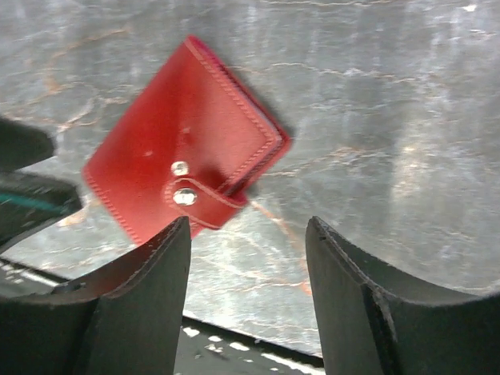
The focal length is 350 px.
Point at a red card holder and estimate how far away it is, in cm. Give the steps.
Location: (195, 141)
Edge pixels: (128, 109), (245, 206)
Size in the image = sqrt((245 - 128)**2 + (206 - 109)**2) = 152 px
Physical size ~ 8.4 cm
Depth = focal length * physical size / size in the image = 350 * 8.4 / 152 = 19.3 cm
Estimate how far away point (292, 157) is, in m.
0.186
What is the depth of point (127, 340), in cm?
7.3
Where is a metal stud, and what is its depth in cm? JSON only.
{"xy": [184, 195], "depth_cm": 18.4}
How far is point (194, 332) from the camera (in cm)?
22.7
